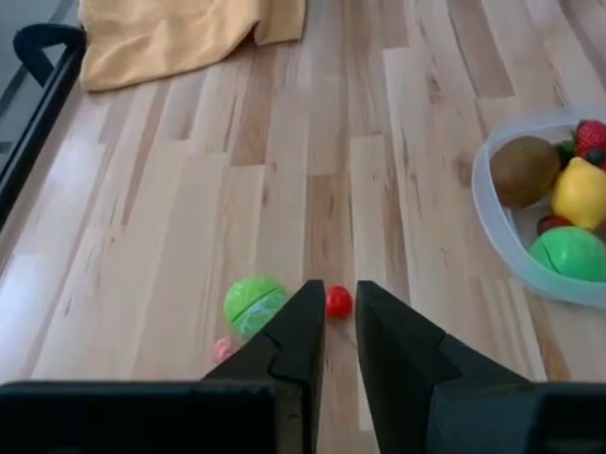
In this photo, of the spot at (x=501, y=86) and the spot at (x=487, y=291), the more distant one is the spot at (x=501, y=86).
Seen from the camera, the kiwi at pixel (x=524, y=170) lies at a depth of 12.4 inches.
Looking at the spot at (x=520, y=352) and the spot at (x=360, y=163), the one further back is the spot at (x=360, y=163).
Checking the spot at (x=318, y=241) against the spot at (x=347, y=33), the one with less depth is the spot at (x=318, y=241).
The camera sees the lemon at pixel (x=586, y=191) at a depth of 11.8 inches.
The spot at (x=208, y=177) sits 16.2 inches from the camera.
